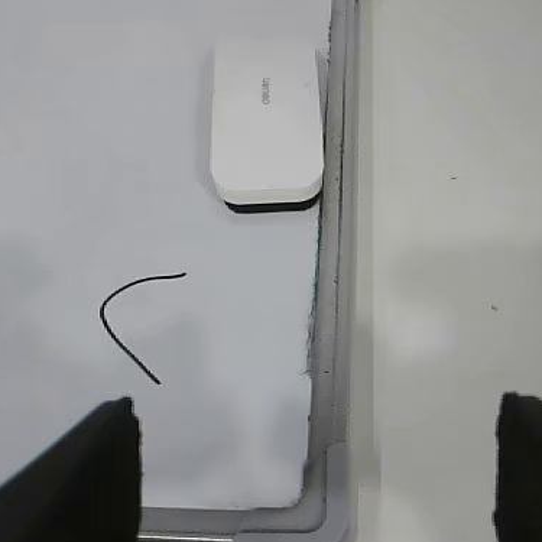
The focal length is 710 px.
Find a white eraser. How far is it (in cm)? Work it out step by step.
Pixel: (266, 132)
Opposite edges: (213, 125), (321, 125)
Apparent size = 321 - 213 = 108 px
Physical size: about 6.0 cm
Depth = focal length * physical size / apparent size = 710 * 6.0 / 108 = 39.4 cm
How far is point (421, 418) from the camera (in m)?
0.338
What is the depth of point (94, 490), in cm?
9.7
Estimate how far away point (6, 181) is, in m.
0.413
